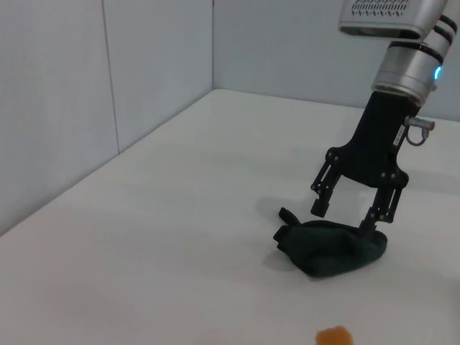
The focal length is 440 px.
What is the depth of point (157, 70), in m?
0.791
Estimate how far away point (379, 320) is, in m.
0.431
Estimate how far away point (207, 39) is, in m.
0.965
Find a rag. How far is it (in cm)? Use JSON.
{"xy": [328, 248], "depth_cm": 48.6}
